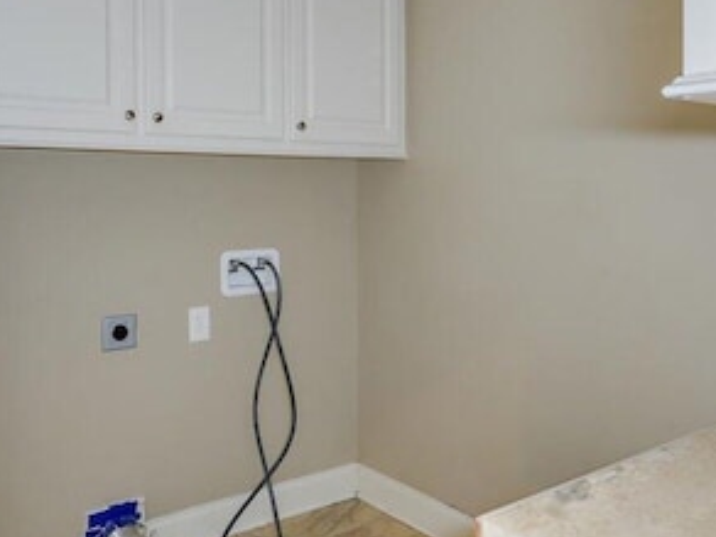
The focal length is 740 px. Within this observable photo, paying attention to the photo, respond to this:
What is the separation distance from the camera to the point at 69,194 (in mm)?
2338

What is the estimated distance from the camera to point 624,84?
2067 mm

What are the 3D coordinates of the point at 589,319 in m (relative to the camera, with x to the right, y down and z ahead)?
(0.68, 0.15, 2.22)

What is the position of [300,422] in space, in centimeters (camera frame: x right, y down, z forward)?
(-23, 60, 296)

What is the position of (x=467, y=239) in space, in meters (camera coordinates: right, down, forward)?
(0.38, -0.11, 2.58)

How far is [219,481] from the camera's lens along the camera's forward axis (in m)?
2.76

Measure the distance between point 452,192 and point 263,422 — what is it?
113cm

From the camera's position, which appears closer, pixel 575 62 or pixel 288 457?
pixel 575 62

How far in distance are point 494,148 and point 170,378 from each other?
54.1 inches

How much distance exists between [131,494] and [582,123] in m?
1.91

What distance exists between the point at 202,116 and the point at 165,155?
1.19 feet

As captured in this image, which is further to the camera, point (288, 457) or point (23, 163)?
point (288, 457)

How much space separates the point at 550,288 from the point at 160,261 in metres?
1.30

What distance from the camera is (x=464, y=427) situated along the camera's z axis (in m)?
2.66

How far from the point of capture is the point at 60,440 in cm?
239

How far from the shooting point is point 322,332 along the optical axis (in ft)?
9.75

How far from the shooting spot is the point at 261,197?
2743mm

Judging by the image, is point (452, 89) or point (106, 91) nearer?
point (106, 91)

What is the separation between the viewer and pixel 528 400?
2427mm

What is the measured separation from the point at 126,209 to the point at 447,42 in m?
1.26

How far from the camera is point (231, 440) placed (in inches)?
109
